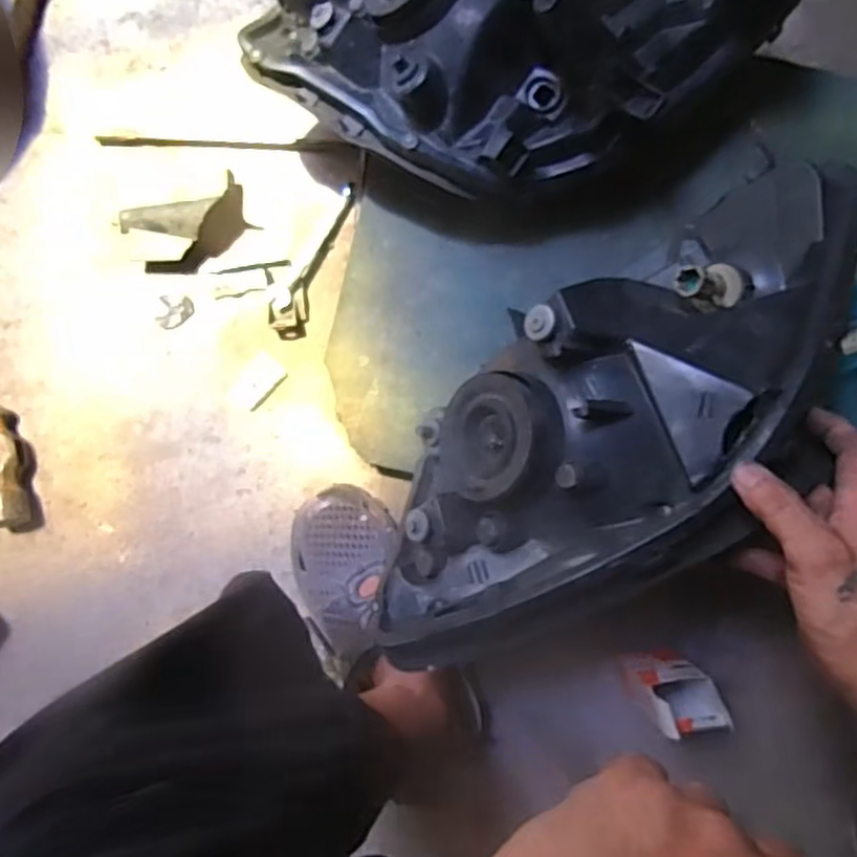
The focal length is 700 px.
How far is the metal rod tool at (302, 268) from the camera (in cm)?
71.0
